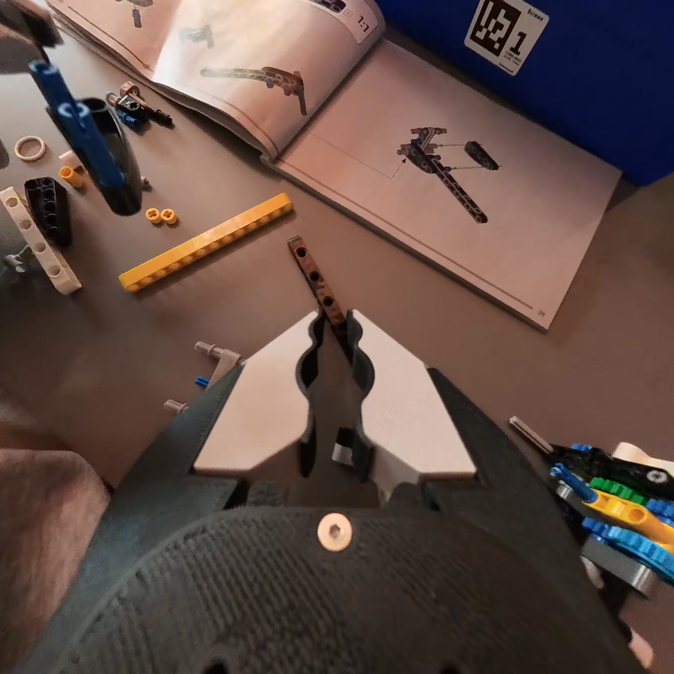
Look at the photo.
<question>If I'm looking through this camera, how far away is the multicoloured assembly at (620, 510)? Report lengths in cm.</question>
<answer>10.1 centimeters.</answer>
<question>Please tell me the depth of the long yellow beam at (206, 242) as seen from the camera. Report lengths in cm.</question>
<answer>15.5 centimeters.</answer>
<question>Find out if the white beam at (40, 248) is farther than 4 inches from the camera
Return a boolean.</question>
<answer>True</answer>
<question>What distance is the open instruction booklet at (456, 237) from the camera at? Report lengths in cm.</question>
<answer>16.9 centimeters.</answer>
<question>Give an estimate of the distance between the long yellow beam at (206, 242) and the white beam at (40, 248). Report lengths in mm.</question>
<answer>86 millimeters.</answer>
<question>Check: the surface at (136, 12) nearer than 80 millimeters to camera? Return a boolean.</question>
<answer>False</answer>
